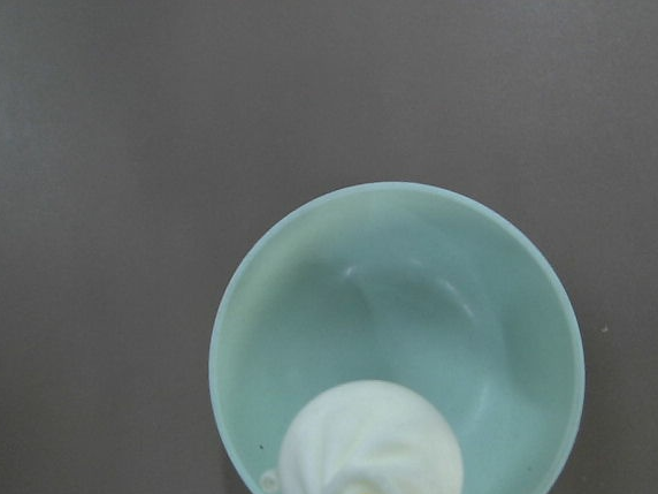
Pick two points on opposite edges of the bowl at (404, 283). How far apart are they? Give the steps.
Physical size ≈ 13.2 cm
Edges: (211, 348), (583, 382)
Apparent size = √((583 - 211)² + (382 - 348)²) = 374 px
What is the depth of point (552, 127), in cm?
24.7
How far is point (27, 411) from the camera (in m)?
0.288
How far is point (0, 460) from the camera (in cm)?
28.7
